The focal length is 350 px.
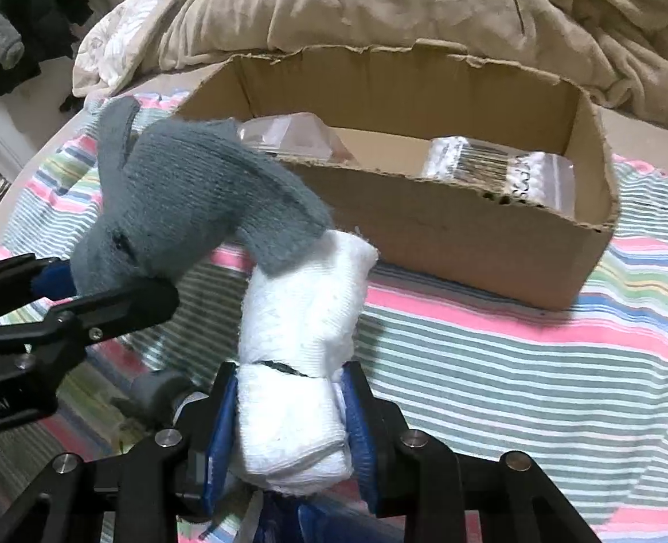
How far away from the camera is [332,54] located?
0.21 m

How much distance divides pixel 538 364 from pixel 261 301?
0.424 ft

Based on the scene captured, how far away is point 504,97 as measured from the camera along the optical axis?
0.18 m

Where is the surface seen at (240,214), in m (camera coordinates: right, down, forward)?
(-0.030, -0.019, 0.111)

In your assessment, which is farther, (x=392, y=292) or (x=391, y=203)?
(x=392, y=292)

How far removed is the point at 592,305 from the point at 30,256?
288 millimetres

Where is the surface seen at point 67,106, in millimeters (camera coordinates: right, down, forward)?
(-1313, -864, 1266)

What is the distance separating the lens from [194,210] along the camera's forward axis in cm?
10.8

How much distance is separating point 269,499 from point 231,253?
146 millimetres

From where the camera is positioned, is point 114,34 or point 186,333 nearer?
point 186,333

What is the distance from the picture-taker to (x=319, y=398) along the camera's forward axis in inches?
3.66

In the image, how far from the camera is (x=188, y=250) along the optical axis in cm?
11.6

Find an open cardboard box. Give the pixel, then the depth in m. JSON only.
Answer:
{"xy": [467, 237], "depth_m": 0.136}

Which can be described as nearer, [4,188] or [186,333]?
[186,333]

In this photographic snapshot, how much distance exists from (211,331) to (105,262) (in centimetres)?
8.4

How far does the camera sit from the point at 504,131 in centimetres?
20.0

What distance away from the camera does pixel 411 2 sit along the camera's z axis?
0.31 meters

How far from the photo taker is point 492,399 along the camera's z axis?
0.14m
